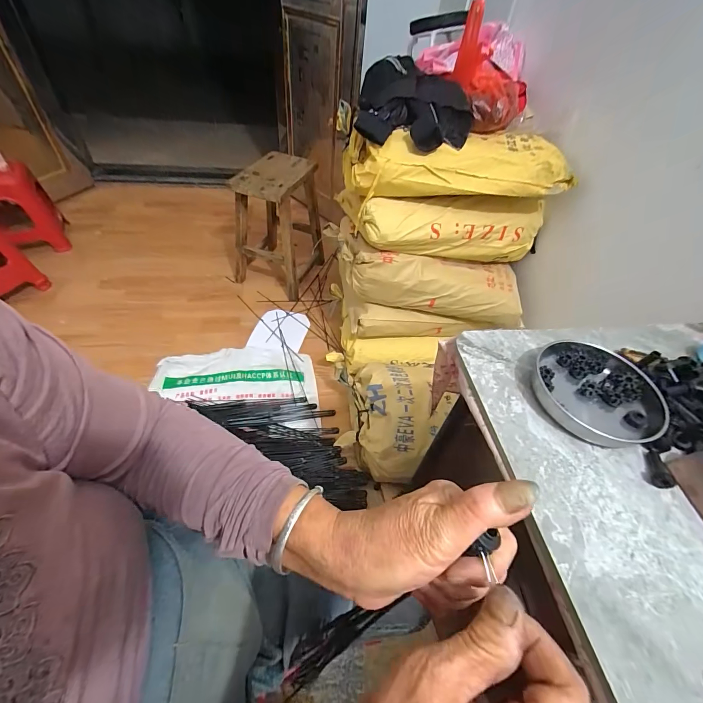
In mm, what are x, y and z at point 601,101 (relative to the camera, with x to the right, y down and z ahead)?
(849, -848, 1147)

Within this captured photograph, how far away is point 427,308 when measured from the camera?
120.5cm

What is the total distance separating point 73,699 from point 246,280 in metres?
1.796

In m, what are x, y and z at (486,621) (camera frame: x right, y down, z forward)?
(0.064, 0.128, 0.161)

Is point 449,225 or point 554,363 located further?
point 449,225

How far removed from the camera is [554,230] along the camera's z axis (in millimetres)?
1523

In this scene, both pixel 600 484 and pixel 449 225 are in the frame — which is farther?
pixel 449 225

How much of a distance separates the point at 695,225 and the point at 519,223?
2.812 feet

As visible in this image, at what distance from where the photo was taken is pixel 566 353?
1.468 ft

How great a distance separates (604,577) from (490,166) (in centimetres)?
99.7

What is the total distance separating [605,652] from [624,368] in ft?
1.047

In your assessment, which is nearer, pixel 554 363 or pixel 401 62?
pixel 554 363

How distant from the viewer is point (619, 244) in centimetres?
150.4

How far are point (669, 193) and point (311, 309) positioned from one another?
153.9cm

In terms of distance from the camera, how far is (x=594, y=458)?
0.359m

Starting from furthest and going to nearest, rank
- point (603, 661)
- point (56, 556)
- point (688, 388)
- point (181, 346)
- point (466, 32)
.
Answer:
1. point (181, 346)
2. point (466, 32)
3. point (688, 388)
4. point (603, 661)
5. point (56, 556)

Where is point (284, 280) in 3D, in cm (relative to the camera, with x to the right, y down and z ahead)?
(-36.3, -38.6, 183.1)

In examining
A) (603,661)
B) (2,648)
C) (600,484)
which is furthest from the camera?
(600,484)

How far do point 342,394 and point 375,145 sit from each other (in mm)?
830

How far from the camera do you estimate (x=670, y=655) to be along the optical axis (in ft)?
0.842

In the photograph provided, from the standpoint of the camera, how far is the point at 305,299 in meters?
1.727

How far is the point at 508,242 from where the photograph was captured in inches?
44.90

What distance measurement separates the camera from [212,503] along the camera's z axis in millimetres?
240
